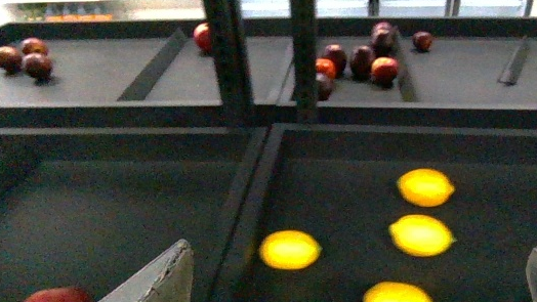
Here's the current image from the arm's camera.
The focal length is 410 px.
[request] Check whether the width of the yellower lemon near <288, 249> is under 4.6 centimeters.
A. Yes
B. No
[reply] B. No
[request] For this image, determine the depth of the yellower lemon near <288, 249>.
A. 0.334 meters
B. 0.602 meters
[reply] B. 0.602 meters
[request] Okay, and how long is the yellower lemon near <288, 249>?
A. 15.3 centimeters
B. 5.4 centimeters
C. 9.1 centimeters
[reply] C. 9.1 centimeters
